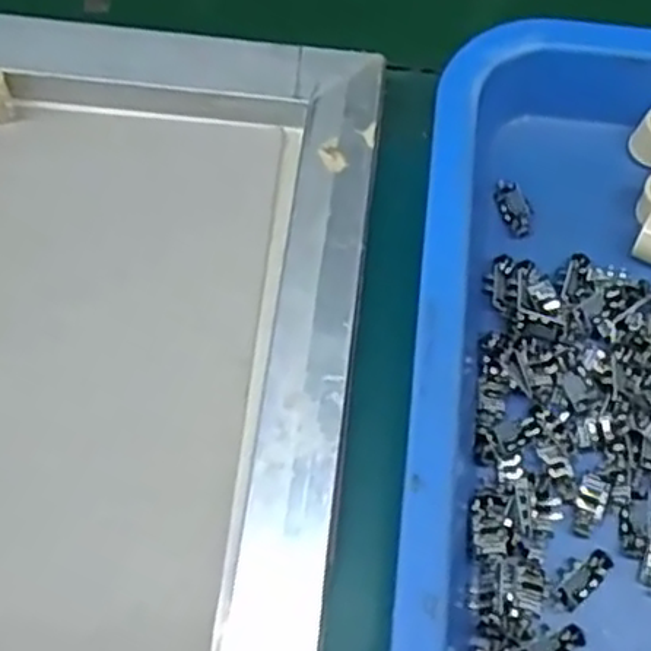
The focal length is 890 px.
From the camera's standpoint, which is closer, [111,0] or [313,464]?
[313,464]

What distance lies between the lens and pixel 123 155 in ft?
1.29

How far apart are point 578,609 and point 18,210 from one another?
0.28m

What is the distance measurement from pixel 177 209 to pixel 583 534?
0.717ft

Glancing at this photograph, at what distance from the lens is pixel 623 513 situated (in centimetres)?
32.0

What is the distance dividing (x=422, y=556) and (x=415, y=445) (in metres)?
0.04

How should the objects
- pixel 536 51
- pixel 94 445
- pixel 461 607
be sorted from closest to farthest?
pixel 461 607 → pixel 536 51 → pixel 94 445

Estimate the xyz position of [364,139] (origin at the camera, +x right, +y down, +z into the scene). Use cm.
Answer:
(1.6, -7.7, 36.4)

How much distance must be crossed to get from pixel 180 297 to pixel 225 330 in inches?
1.01

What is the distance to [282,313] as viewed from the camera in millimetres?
337

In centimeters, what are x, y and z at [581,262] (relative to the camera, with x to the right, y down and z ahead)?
(10.4, -2.6, 35.6)

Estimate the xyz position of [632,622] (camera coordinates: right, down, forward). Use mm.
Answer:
(107, 103, 308)

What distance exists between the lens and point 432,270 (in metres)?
0.32

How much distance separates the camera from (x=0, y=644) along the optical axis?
1.221ft

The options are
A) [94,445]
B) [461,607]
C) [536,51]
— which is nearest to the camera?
[461,607]

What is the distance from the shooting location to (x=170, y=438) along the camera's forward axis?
0.41 m

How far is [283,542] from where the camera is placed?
0.31 meters

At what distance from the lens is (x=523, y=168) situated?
1.251 feet

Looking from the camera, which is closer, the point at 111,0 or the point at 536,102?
the point at 536,102

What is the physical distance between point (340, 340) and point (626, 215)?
0.448 feet

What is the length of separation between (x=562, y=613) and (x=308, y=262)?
15.6cm

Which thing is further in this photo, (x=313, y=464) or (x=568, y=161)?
(x=568, y=161)

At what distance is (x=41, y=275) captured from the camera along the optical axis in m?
0.39
